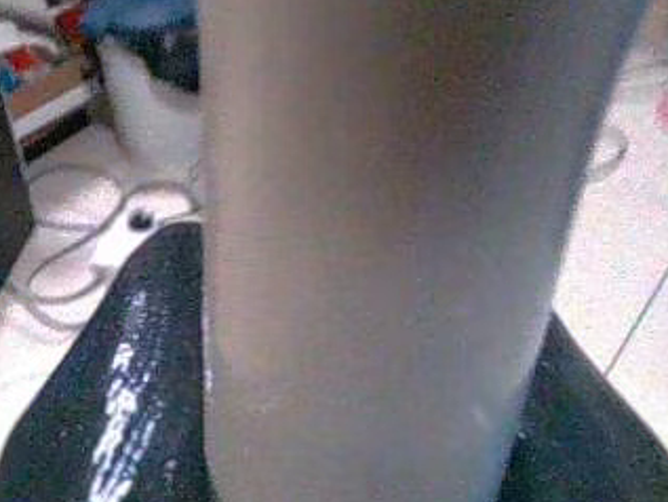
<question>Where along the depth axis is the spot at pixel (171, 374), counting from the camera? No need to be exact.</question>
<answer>~6 cm</answer>
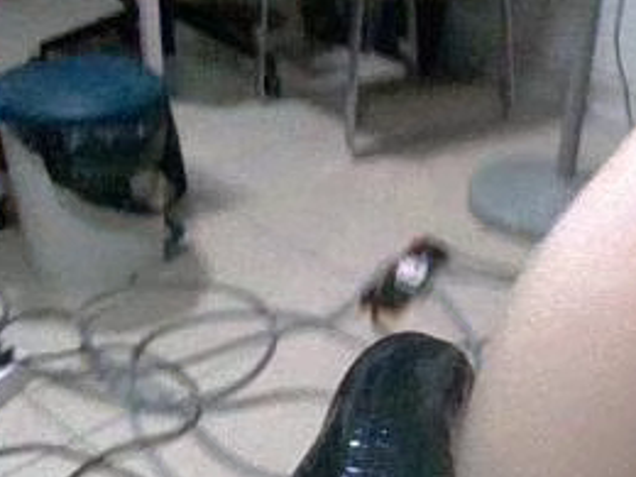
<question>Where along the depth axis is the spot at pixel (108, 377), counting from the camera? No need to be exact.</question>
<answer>~129 cm</answer>
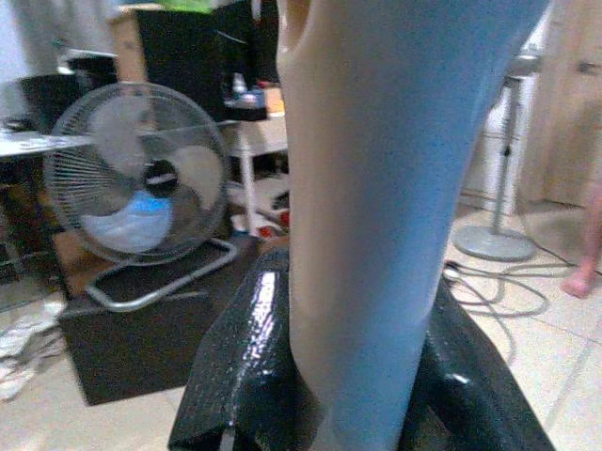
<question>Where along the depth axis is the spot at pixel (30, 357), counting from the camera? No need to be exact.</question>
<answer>~110 cm</answer>
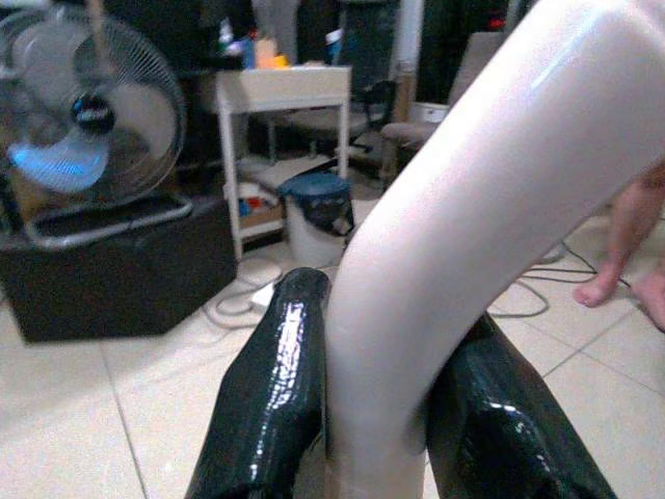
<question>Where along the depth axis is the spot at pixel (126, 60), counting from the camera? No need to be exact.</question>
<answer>~99 cm</answer>
